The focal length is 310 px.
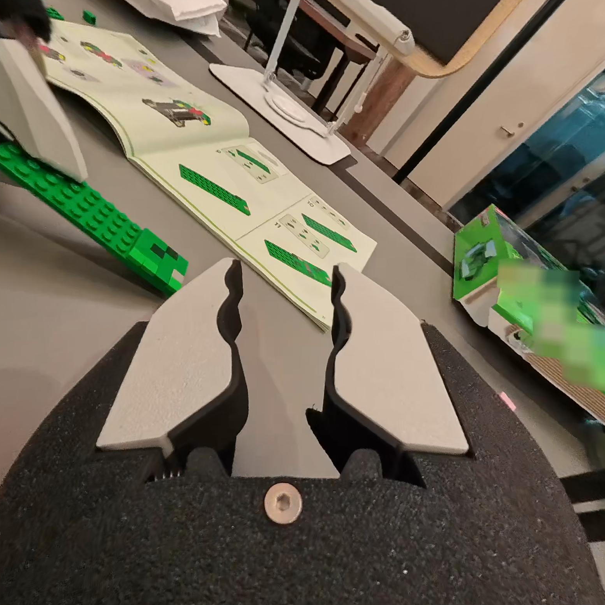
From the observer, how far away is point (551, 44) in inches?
105.50

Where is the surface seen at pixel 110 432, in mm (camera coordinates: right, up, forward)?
(-39, -26, 63)

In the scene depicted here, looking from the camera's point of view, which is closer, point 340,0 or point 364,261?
point 364,261

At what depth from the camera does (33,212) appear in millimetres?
159

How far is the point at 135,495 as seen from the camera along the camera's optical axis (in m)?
0.05

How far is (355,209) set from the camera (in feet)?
1.34

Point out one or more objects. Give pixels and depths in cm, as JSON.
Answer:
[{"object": "green cardboard set box", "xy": [478, 266], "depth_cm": 40.3}, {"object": "open pale instruction booklet", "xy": [220, 173], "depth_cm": 27.6}]

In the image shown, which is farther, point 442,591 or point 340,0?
point 340,0

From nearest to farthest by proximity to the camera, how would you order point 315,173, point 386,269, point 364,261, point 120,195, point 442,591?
point 442,591
point 120,195
point 364,261
point 386,269
point 315,173

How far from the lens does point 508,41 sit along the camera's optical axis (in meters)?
2.73

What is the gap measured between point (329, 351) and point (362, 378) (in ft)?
0.49

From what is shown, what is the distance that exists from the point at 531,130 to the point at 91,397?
4.00 metres

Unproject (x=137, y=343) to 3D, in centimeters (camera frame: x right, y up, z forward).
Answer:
(-4.4, -1.1, 8.2)

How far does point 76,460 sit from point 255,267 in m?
0.18

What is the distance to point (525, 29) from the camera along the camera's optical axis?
1102 mm

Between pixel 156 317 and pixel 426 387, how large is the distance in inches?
2.97

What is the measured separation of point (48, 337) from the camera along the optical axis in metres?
0.13

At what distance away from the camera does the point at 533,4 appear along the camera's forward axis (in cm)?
258.4
